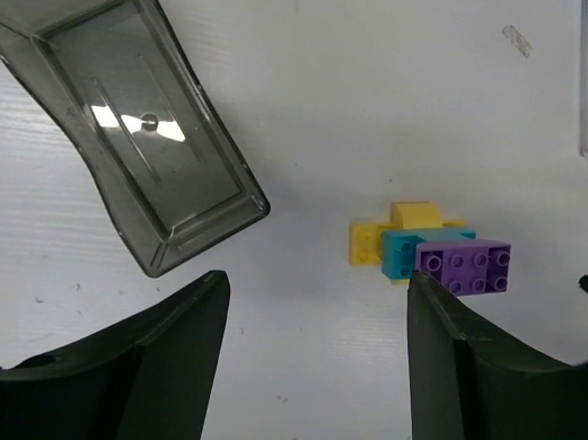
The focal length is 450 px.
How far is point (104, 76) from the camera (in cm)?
27.7
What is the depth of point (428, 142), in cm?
33.9
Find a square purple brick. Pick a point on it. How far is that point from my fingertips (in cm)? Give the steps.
Where the fingertips would meet: at (303, 282), depth ≈ 14.9 cm
Square purple brick: at (471, 267), depth ≈ 27.2 cm
Ahead = object depth − fingertip depth = 27.2 − 14.9 = 12.3 cm
Right of the fingertips ≈ 9.8 cm
Down from the fingertips ≈ 0.5 cm
Distance = √(ahead² + right² + down²) = √(12.3² + 9.8² + 0.5²) = 15.7 cm
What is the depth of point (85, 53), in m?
0.27
